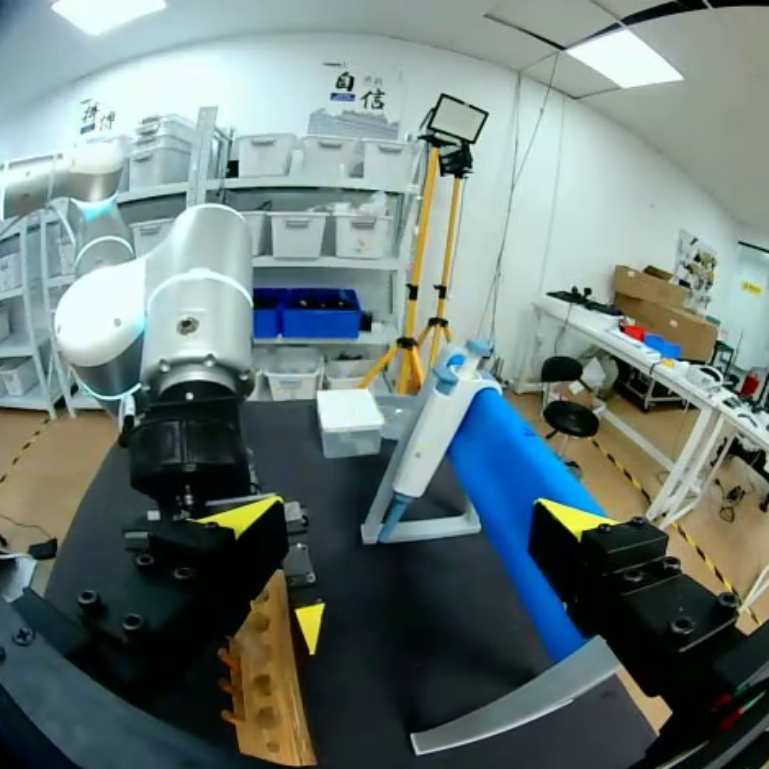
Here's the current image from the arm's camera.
Q1. Would the white box at (347, 413) make it through a 0.06 meters-wide passage?
[1] Yes
[2] No
A1. 2

